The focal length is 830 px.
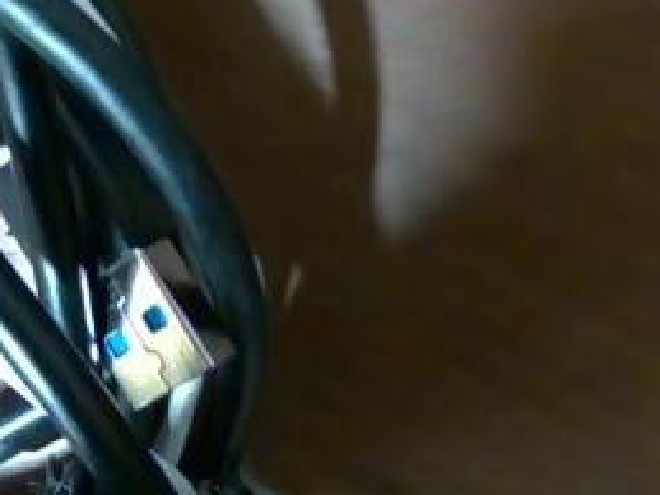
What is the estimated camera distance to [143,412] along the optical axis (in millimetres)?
85

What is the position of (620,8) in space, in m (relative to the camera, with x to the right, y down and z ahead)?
(0.024, -0.021, 0.079)

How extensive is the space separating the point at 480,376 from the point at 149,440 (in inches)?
1.38

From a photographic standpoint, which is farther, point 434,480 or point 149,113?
point 434,480

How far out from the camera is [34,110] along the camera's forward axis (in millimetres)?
75

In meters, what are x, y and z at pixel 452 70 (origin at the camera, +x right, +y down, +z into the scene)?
(0.011, -0.017, 0.083)

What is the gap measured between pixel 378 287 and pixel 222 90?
0.026 meters

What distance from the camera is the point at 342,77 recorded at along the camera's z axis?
3.32 inches

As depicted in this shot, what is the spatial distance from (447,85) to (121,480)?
0.158ft

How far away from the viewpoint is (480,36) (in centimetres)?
8.2

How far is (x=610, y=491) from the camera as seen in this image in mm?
93

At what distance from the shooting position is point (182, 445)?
85 millimetres

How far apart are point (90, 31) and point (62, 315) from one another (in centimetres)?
2.8

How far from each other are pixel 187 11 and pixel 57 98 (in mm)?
17

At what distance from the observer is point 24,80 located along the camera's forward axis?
75mm

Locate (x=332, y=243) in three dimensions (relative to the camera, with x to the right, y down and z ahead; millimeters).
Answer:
(0, 0, 89)

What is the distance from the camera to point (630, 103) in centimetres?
8.2

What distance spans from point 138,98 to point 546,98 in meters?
0.037

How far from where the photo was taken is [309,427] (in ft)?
0.317
